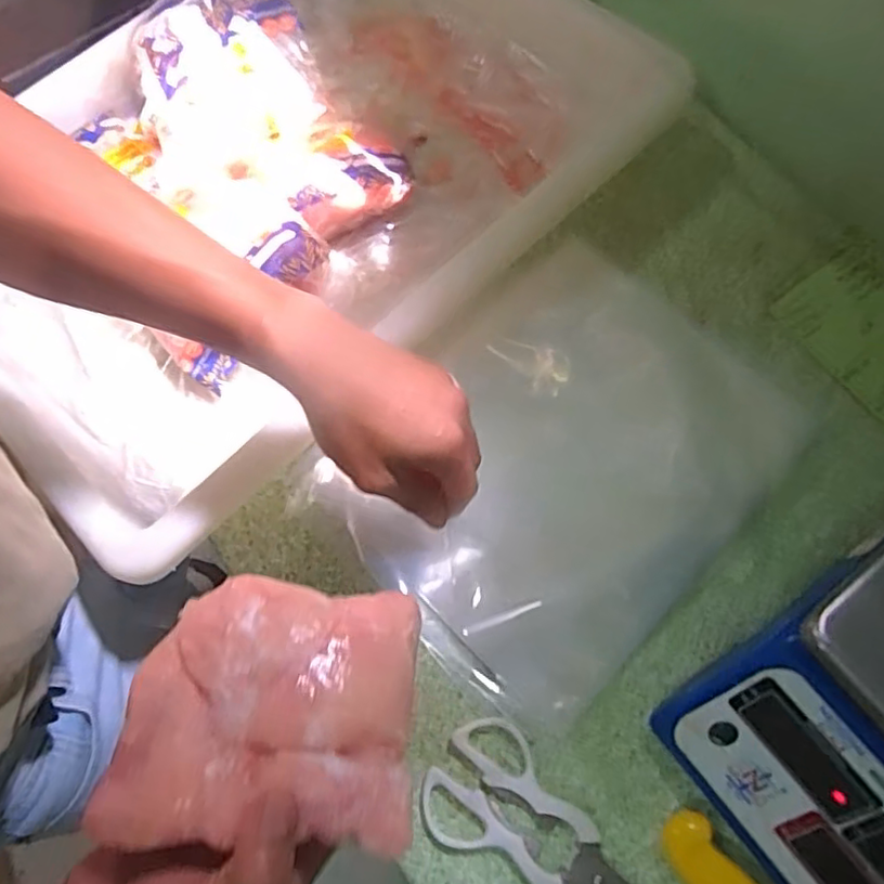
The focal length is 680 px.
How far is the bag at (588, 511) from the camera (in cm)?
51.1
